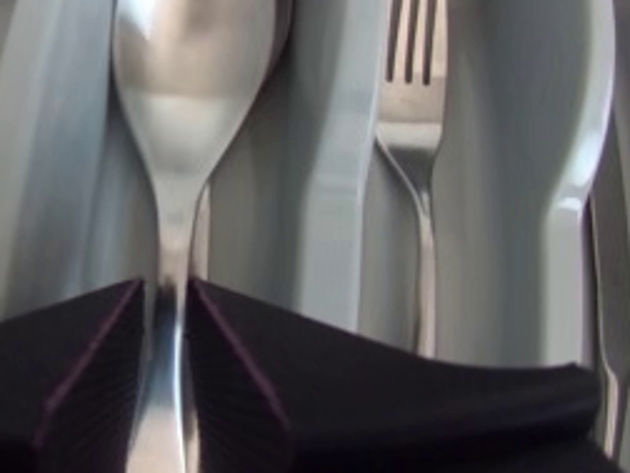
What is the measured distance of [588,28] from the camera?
0.127m

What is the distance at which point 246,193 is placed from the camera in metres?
0.144

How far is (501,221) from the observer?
15.1 centimetres

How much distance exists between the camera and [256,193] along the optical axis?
5.69 inches

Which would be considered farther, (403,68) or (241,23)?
(403,68)

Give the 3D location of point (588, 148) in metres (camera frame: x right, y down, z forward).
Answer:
(0.072, -0.019, 0.135)

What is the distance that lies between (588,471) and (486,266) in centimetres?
10.6

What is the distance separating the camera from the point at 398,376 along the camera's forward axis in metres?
0.059

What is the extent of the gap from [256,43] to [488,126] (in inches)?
2.94

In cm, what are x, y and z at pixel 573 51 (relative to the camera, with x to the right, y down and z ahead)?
(6.9, -4.3, 13.1)

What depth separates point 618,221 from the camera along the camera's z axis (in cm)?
17.2

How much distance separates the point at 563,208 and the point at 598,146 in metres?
0.018

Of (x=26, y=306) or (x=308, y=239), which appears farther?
(x=308, y=239)

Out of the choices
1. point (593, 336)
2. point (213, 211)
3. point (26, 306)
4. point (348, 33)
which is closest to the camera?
point (26, 306)

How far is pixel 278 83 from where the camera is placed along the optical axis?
5.90 inches

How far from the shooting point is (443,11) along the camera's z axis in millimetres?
157

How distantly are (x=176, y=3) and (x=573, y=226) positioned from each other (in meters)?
0.116
